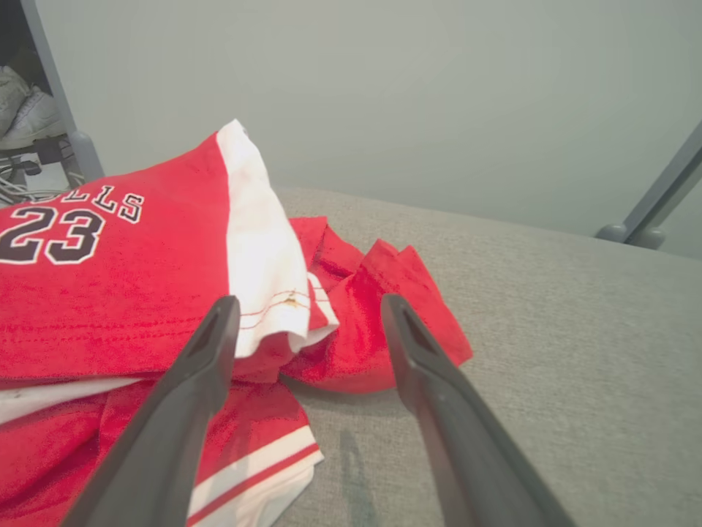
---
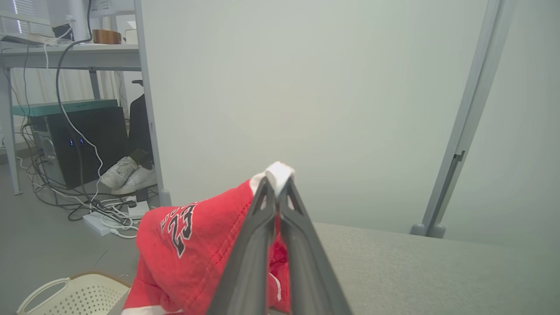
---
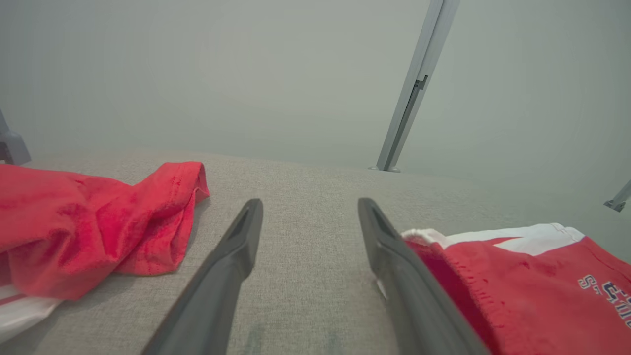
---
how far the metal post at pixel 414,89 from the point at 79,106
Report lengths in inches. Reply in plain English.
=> 32.5 in or so.
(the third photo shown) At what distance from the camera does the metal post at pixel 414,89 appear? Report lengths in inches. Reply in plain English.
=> It's roughly 24.8 in from the lens.
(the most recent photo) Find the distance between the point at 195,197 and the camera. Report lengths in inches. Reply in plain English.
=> 8.8 in or so.
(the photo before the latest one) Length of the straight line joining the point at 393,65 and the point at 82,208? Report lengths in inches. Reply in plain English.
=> Looks like 62.0 in.
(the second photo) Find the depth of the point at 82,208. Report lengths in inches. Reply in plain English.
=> Around 44.2 in.
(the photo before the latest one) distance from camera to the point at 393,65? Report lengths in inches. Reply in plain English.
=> Roughly 23.0 in from the viewpoint.
